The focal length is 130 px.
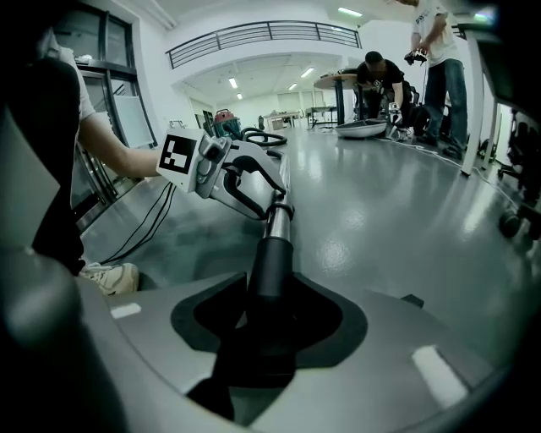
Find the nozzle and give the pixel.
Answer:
(270, 266)

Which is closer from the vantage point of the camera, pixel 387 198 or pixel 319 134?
pixel 387 198

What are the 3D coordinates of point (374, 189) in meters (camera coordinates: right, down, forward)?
(0.266, -0.058, 0.281)

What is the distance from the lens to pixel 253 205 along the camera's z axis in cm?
23.4

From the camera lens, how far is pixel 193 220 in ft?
1.066

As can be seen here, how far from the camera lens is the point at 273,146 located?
0.948 meters

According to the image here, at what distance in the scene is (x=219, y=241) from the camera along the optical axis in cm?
24.5

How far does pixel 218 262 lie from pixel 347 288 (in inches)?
7.75

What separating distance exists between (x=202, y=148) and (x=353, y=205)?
30.2 centimetres

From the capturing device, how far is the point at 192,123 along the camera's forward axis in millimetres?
3583

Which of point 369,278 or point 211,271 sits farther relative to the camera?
point 211,271

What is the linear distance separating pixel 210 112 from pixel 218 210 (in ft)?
28.134

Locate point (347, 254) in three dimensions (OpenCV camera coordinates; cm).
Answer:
(11.0, 6.3, 16.7)

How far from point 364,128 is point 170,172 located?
110.4 cm

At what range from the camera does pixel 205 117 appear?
17.257ft

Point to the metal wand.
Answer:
[277,221]

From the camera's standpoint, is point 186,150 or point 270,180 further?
point 270,180

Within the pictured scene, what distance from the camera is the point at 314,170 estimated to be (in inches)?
17.55

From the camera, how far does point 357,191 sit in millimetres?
291
